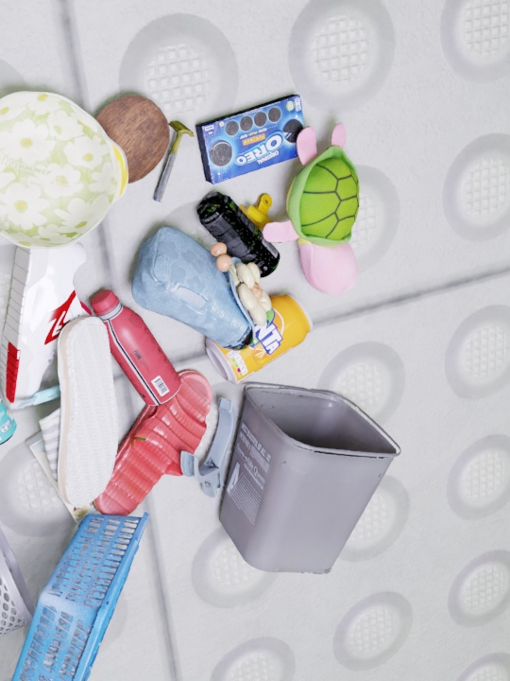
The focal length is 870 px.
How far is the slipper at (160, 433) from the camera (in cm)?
124.5
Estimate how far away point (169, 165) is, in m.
1.130
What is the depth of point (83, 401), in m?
1.131
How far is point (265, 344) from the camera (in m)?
1.200
